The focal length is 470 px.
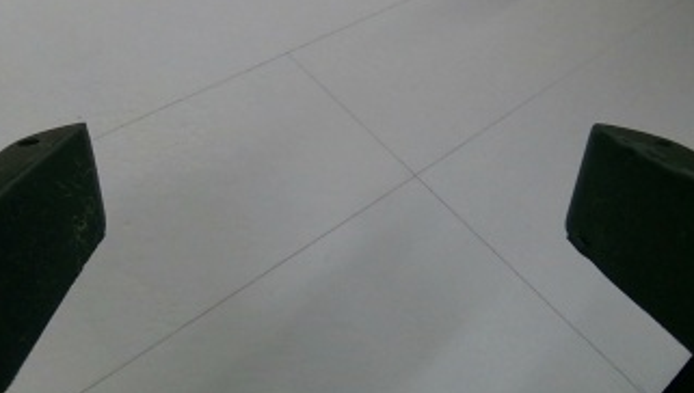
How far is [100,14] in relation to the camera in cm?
23.1

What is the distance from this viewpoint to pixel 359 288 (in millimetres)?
168

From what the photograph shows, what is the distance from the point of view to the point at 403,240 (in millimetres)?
181

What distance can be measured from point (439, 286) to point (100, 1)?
224 millimetres

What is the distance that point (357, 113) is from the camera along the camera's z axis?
0.703 ft

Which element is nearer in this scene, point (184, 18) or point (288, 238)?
point (288, 238)

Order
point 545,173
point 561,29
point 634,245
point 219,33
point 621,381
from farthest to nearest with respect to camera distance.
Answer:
1. point 561,29
2. point 219,33
3. point 545,173
4. point 621,381
5. point 634,245

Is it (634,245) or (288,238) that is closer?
(634,245)

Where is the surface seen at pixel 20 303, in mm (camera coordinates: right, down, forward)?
(-46, 15, 63)

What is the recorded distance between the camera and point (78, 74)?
20.6 centimetres

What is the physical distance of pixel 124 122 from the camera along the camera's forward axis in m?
0.195

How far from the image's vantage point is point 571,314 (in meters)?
0.174

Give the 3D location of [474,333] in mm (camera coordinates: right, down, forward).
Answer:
(43, 46, 165)

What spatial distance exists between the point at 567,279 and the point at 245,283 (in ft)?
0.386

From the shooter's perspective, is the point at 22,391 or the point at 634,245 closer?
the point at 634,245

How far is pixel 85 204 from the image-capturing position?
0.267 feet

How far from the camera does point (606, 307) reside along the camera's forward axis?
0.177 meters

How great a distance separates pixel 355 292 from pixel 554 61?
0.169m

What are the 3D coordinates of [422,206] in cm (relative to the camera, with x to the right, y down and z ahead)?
(2.9, 0.4, 19.1)

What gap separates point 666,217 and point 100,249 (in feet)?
0.535

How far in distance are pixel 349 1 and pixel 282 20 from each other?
0.138ft

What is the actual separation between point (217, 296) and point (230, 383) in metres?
0.029

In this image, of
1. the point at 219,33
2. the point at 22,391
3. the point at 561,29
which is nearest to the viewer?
the point at 22,391
